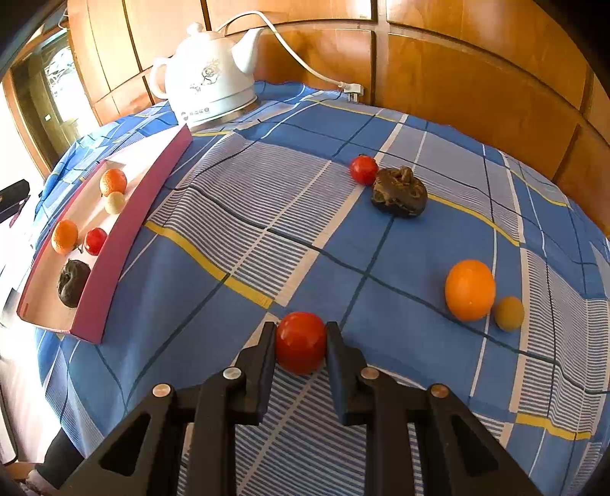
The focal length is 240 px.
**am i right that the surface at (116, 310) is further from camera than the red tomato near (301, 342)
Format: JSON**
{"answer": true}

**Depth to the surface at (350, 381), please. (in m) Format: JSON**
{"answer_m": 0.075}

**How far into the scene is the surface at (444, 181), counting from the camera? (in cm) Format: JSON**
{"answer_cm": 19.6}

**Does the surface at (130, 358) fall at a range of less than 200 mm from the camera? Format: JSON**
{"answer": true}

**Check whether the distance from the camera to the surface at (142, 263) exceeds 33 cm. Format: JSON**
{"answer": false}

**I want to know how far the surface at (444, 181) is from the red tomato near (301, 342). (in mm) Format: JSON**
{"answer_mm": 212}

